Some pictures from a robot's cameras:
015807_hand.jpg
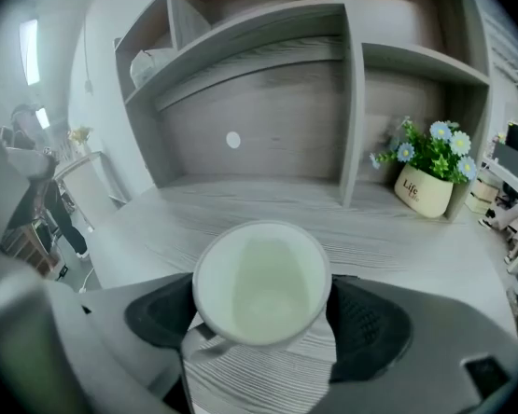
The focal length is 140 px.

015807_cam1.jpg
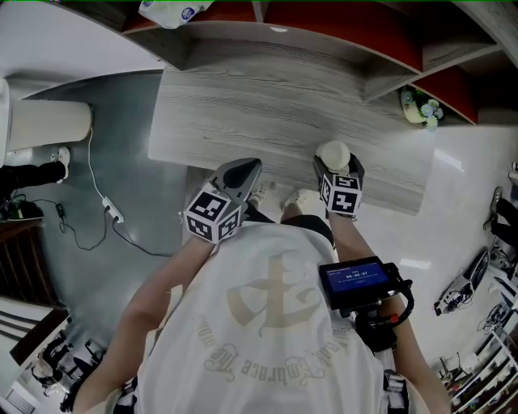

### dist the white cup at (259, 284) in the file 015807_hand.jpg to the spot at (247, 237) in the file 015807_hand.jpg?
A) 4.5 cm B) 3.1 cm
B

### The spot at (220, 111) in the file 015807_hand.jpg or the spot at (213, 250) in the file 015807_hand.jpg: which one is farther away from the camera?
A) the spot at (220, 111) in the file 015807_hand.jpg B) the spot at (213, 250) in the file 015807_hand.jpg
A

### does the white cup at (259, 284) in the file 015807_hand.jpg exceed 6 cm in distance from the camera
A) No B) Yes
B

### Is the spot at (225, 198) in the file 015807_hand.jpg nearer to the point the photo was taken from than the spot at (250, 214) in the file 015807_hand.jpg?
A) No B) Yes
A

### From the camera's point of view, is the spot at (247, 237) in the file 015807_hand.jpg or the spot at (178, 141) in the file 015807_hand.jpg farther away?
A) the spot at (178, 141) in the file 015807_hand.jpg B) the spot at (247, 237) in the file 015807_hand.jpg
A

